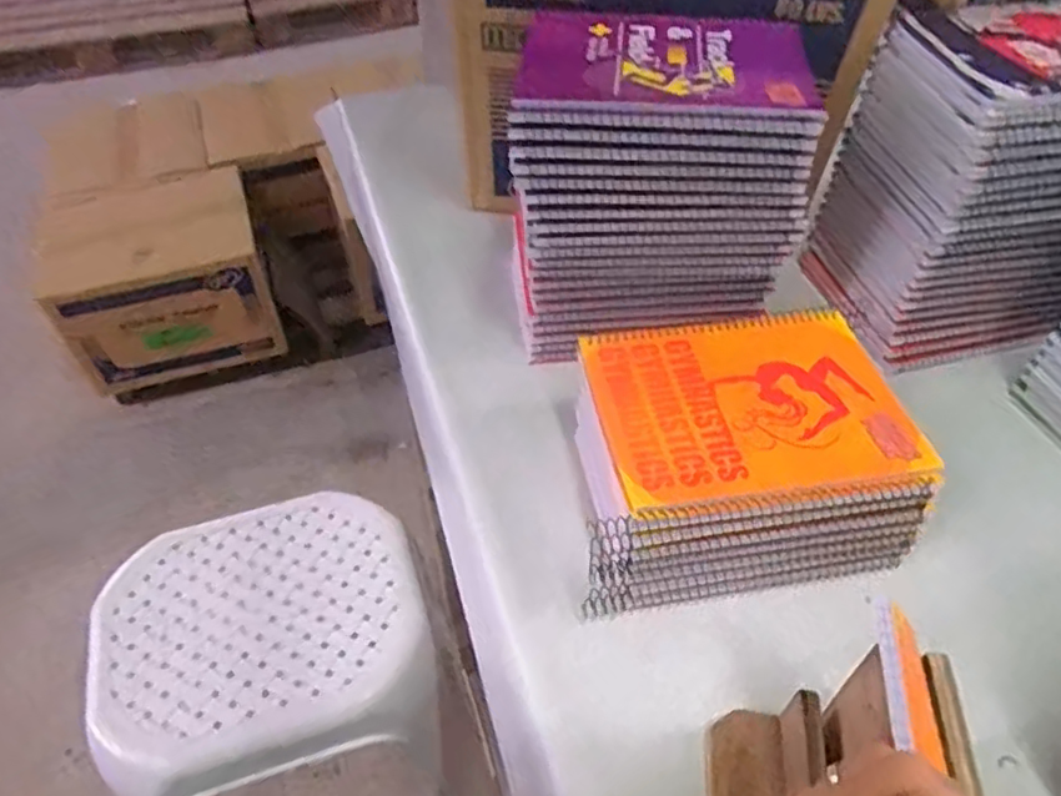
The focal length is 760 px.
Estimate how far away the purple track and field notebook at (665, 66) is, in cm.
52.4
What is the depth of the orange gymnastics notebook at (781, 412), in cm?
50.1
